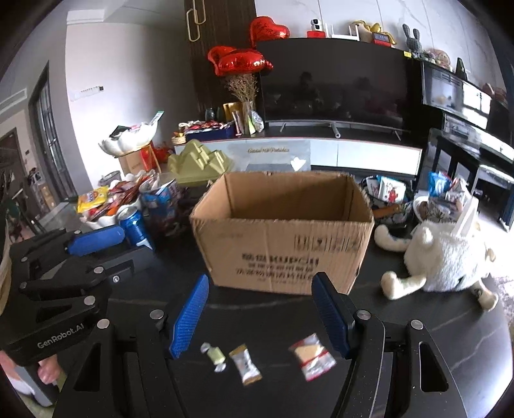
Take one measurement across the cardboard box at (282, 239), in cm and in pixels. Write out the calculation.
Actual span ≈ 20.4 cm
Edges: (282, 173), (282, 292)
Span in the image = 292 - 173 = 119 px
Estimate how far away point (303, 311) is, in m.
0.29
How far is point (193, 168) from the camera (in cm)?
48.1
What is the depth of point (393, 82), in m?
0.97
